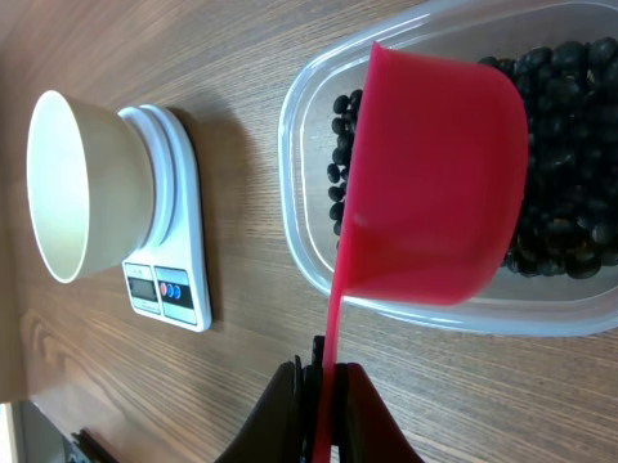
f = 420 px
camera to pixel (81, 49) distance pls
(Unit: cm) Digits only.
57.5
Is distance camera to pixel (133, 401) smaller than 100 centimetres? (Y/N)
Y
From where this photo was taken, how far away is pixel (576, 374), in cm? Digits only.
19.2
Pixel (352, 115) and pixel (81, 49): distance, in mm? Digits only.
530
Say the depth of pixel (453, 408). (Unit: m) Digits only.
0.238
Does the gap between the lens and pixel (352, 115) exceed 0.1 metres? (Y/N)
Y
